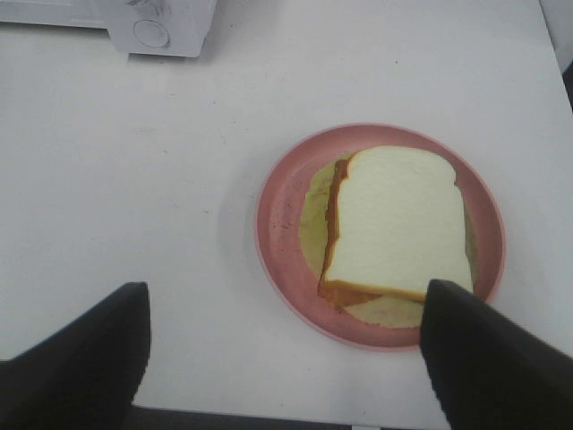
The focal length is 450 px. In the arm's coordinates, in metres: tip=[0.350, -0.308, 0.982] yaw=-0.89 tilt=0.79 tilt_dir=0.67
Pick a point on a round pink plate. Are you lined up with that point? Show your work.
Round pink plate: pixel (277, 224)
Spot straight below the gripper: (274, 373)
Gap right in the image ≈ 0.002 m
Gap up in the image ≈ 0.123 m
Image right, in the arm's axes = (cos(yaw), sin(yaw)) = (cos(-0.89), sin(-0.89)) = (0.629, -0.777)
Image up, in the arm's axes = (-sin(yaw), cos(yaw)) = (0.777, 0.629)
Move = gap right × image right + gap up × image up = 0.002 × (0.629, -0.777) + 0.123 × (0.777, 0.629) = (0.097, 0.076) m
Target = tip + move = (0.350, -0.308) + (0.097, 0.076) = (0.447, -0.232) m
Distance to move = √(0.097² + 0.076²) = 0.123 m
Lined up (within 0.02 m)? 0.123 ≥ 0.02, so no
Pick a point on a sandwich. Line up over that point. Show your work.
Sandwich: pixel (398, 228)
Spot straight below the gripper: (274, 373)
Gap right in the image ≈ 0.095 m
Gap up in the image ≈ 0.102 m
Image right, in the arm's axes = (cos(yaw), sin(yaw)) = (cos(-0.89), sin(-0.89)) = (0.629, -0.777)
Image up, in the arm's axes = (-sin(yaw), cos(yaw)) = (0.777, 0.629)
Move = gap right × image right + gap up × image up = 0.095 × (0.629, -0.777) + 0.102 × (0.777, 0.629) = (0.139, -0.010) m
Target = tip + move = (0.350, -0.308) + (0.139, -0.010) = (0.489, -0.318) m
Distance to move = √(0.139² + (-0.010)²) = 0.139 m
Already lined up (within 0.02 m)? 0.139 ≥ 0.02, so no
